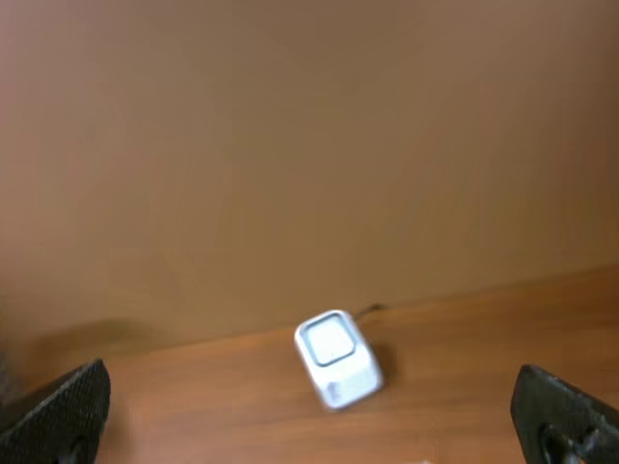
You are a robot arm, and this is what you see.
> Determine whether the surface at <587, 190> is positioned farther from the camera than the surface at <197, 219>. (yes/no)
no
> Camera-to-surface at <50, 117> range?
Looks like 27.0 in.
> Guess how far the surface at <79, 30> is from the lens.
Approximately 24.0 in.
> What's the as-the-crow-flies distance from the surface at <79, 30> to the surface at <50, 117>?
Straight line: 6.3 in.
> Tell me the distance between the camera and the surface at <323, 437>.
Approximately 23.1 in.
